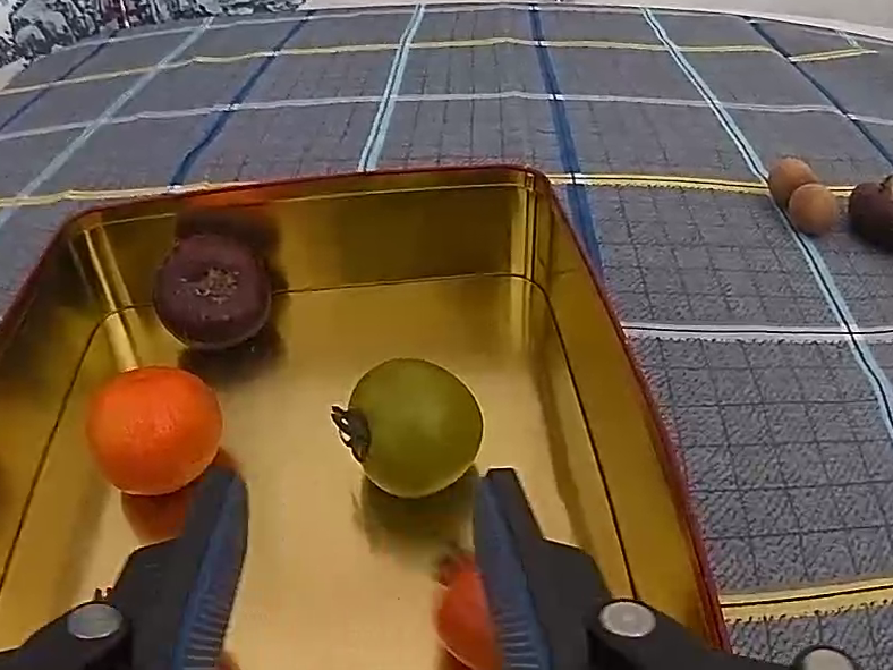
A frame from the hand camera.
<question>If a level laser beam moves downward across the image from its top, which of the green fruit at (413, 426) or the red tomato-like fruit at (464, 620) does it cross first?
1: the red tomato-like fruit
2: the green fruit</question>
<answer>2</answer>
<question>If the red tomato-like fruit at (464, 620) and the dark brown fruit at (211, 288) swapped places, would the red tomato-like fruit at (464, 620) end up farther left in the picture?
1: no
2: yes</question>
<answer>2</answer>
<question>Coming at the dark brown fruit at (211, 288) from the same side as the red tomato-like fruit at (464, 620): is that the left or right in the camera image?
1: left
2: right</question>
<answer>2</answer>
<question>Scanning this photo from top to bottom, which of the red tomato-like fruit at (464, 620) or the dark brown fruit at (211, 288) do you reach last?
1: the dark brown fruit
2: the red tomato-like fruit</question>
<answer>2</answer>
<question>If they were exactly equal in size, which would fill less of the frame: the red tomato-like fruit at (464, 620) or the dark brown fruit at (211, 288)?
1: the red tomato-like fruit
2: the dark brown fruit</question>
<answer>2</answer>
